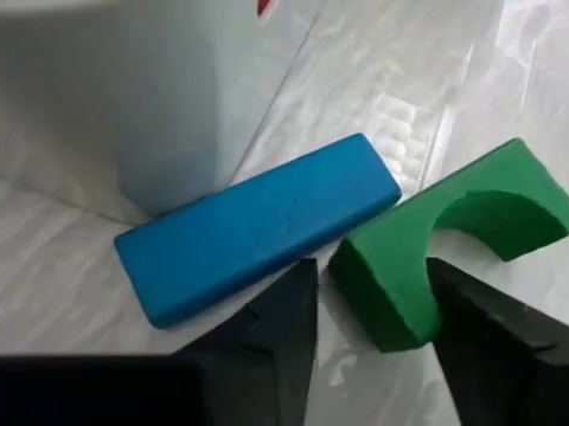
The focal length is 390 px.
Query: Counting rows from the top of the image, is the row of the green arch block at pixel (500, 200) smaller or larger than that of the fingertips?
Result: The row number is smaller for the green arch block at pixel (500, 200).
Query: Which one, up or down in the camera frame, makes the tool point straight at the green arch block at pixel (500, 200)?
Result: It has to go up to point at the green arch block at pixel (500, 200).
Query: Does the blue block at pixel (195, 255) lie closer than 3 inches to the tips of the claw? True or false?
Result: True.
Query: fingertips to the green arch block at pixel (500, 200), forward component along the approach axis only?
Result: 0.2 inches.
